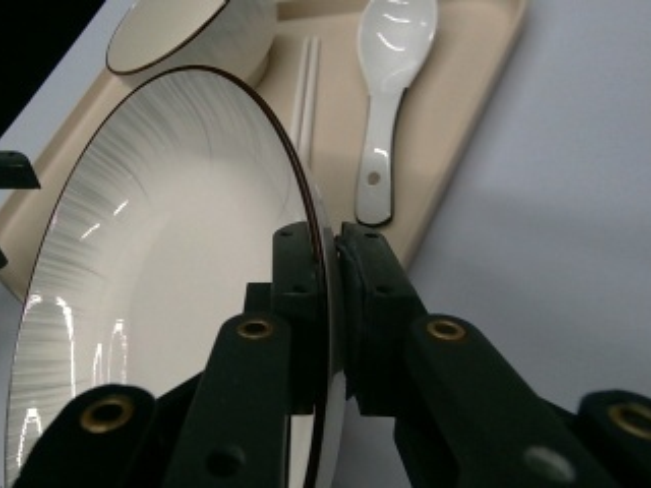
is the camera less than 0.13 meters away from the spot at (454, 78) nope
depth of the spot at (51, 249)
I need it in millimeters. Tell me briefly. The spot at (51, 249) appears at a camera distance of 203 millimeters.
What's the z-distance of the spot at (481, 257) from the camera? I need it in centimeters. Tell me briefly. Relative to the camera, the spot at (481, 257) sits at a depth of 17.2 centimeters.
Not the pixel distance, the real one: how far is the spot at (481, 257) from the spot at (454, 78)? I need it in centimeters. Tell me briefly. The spot at (454, 78) lies at a distance from the spot at (481, 257) of about 9.5 centimeters.
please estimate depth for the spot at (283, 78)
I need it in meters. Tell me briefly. From where the picture was taken, the spot at (283, 78) is about 0.283 meters away.
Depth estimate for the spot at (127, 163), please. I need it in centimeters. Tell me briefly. The camera sees the spot at (127, 163) at a depth of 19.1 centimeters.
